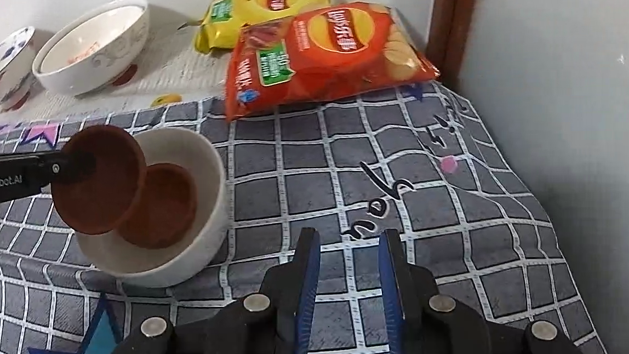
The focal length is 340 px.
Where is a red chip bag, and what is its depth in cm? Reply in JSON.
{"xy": [341, 51], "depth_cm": 30.6}
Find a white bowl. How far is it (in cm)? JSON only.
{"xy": [79, 48], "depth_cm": 39.0}
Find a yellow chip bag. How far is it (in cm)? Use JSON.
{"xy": [246, 6], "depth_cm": 38.4}
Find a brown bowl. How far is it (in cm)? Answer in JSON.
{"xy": [164, 214], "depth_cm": 21.6}
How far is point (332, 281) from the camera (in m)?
0.219
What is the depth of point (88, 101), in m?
0.343
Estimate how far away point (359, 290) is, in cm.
21.6
